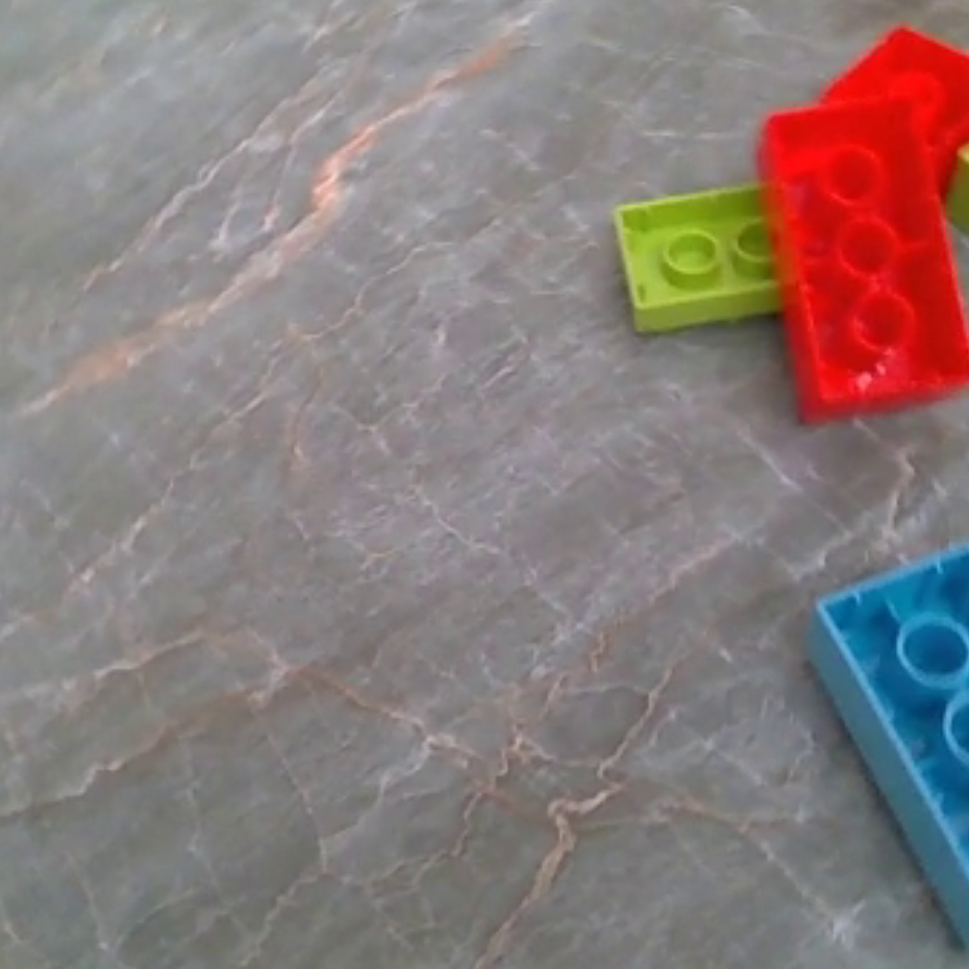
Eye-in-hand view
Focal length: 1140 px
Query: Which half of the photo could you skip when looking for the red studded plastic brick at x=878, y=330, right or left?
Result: left
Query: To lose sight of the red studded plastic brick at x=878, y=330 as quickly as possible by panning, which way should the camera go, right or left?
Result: left
